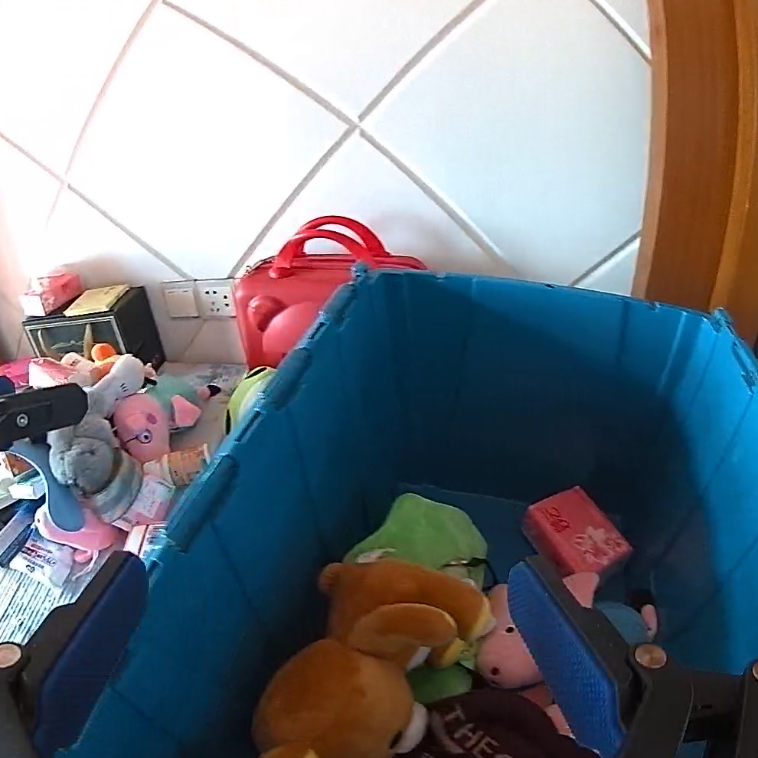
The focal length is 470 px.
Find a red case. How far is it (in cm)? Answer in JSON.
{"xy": [284, 292], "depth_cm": 66.2}
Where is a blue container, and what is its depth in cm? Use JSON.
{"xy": [488, 396], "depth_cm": 52.0}
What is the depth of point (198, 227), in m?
0.785
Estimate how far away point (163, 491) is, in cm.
63.3
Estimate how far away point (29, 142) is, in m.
0.715
